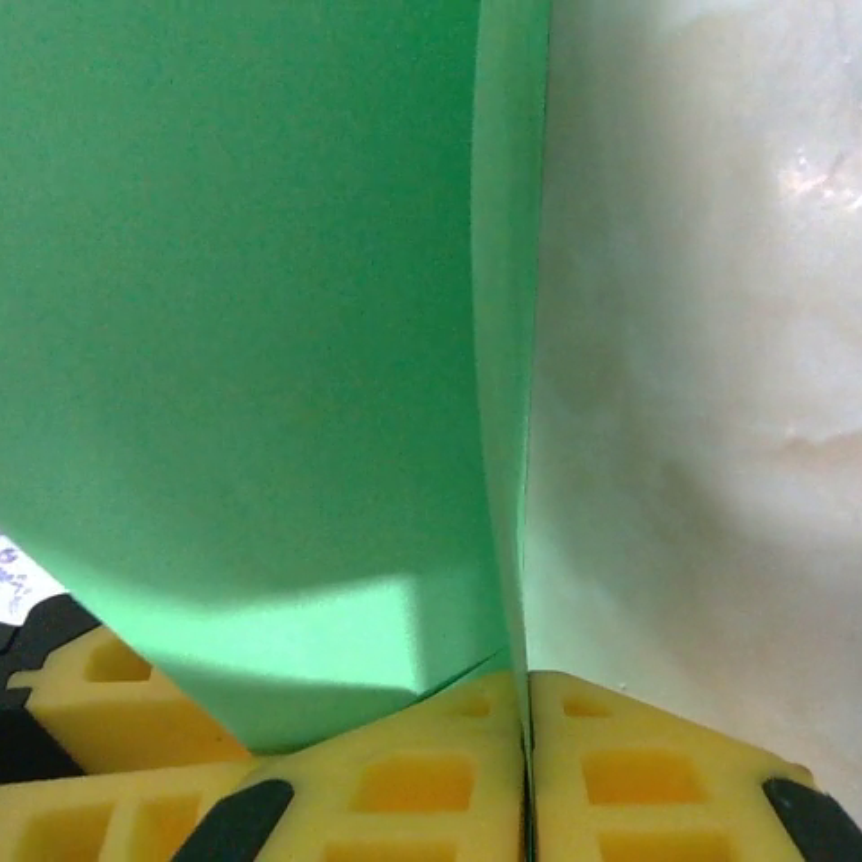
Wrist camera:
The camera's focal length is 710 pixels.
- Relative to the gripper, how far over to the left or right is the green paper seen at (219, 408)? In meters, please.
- 0.034 m left.
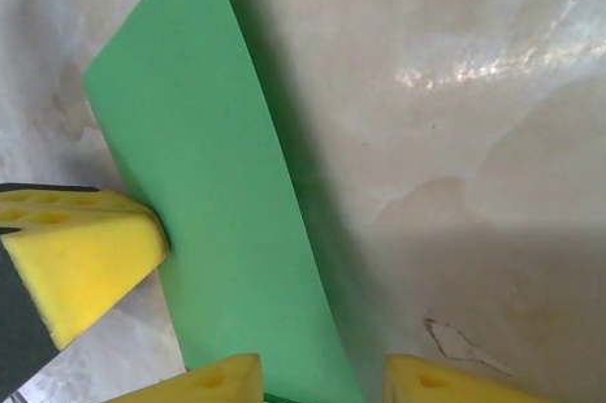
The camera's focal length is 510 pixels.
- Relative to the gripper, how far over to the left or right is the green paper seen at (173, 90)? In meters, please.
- 0.036 m left.
